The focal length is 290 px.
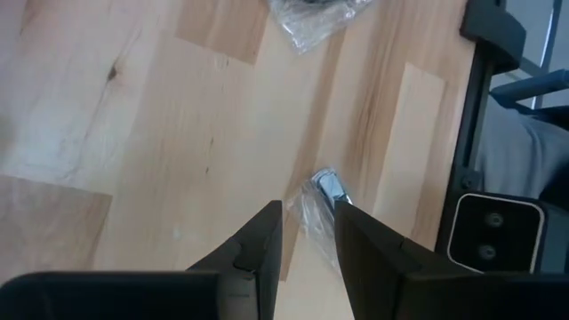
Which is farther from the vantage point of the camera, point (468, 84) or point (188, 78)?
point (468, 84)

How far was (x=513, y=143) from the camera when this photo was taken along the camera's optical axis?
0.494m

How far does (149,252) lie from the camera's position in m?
0.123

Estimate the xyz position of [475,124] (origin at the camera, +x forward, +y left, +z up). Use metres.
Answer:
(0.195, -0.129, 0.026)

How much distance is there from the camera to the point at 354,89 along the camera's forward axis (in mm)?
159

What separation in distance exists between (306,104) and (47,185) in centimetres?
11.6

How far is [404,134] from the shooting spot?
0.567ft

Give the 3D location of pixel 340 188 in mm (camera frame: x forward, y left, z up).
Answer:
(154, -29, -13)

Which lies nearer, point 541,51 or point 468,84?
point 468,84

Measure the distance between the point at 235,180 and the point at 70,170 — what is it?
6.6 cm

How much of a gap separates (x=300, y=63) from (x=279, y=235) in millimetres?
96

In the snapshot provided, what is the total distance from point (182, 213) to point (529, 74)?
1982 millimetres

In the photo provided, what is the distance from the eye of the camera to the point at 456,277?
0.143 feet

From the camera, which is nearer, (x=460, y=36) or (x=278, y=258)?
(x=278, y=258)

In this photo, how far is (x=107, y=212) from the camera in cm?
11.7

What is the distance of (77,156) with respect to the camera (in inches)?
4.45

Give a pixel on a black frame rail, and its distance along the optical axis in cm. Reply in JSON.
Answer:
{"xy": [476, 116], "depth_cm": 19.6}

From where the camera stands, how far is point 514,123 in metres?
0.507
